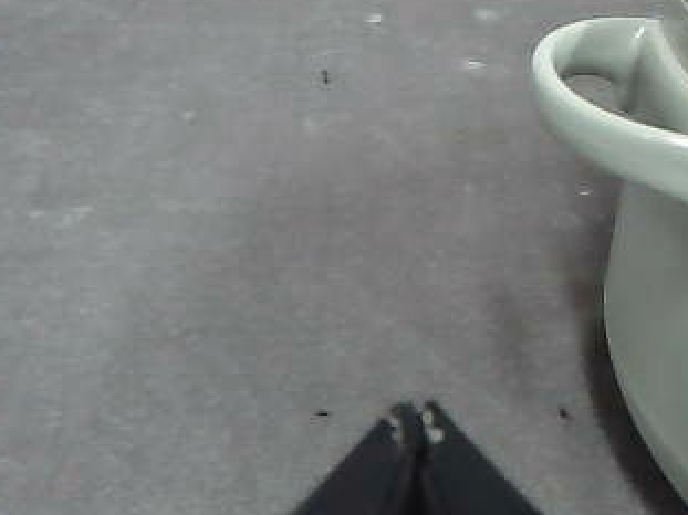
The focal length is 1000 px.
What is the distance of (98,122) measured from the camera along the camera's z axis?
1.553ft

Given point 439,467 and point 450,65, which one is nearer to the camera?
point 439,467

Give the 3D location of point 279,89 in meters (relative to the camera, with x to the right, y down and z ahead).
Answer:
(-0.032, -0.083, 0.498)

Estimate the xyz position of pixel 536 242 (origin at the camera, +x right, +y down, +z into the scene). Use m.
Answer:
(0.073, -0.006, 0.378)

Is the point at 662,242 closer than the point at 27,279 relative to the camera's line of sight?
Yes

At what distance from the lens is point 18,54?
1.776 ft

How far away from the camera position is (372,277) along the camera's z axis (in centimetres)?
36.3

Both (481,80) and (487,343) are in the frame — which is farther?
(481,80)

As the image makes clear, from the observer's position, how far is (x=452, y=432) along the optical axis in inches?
4.68

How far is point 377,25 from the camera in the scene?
565mm

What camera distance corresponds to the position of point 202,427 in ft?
0.997

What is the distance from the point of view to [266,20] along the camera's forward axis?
1.879 ft

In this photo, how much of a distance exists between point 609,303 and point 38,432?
171 mm

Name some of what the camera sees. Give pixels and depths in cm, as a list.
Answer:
- dark grey table [91, 211]: 40.7 cm

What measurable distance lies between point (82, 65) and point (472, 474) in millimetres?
462

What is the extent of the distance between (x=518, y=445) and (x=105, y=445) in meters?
0.120

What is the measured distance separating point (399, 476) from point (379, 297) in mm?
246

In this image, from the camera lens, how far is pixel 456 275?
0.362 m
